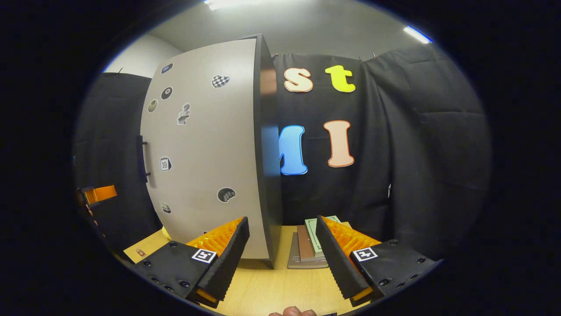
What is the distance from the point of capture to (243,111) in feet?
0.863

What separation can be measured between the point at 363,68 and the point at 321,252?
1.300 metres

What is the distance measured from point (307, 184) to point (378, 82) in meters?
0.930

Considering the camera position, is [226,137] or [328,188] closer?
[226,137]

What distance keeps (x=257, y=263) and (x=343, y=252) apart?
497 millimetres

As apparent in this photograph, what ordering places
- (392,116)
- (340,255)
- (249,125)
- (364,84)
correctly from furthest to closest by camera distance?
1. (364,84)
2. (392,116)
3. (249,125)
4. (340,255)

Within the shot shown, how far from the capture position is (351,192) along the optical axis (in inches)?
30.86

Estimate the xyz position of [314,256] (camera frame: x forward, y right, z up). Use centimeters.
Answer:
(39.9, 12.3, -40.3)

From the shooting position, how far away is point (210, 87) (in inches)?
9.95

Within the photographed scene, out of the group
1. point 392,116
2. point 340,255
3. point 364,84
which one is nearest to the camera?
point 340,255

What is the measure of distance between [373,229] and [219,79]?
1.082m

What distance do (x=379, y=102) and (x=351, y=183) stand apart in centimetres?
62.9

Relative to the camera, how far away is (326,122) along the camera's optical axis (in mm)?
758

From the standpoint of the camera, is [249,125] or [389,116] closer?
[249,125]

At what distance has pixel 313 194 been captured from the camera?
2.589 feet

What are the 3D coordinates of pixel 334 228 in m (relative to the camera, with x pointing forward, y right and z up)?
(0.114, 0.051, -0.072)

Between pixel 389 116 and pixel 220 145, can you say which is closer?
pixel 220 145

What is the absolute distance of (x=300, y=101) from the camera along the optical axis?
74.0 centimetres

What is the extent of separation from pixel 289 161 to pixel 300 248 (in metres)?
0.493

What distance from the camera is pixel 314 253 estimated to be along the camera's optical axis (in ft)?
1.337

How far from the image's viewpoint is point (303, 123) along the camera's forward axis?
0.754 m

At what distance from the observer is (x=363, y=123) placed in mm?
744

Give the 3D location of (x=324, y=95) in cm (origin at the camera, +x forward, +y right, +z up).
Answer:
(74.3, 26.6, 46.1)
